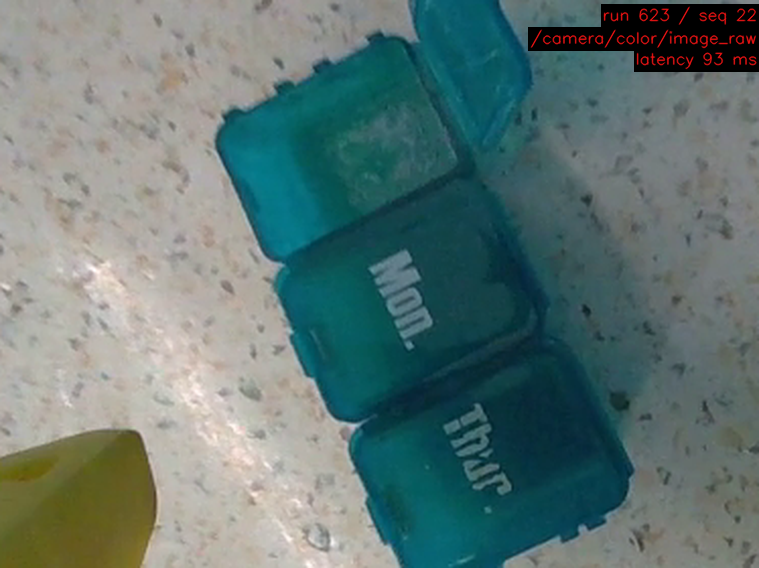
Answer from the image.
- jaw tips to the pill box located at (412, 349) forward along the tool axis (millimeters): 33
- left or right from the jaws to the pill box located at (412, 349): left
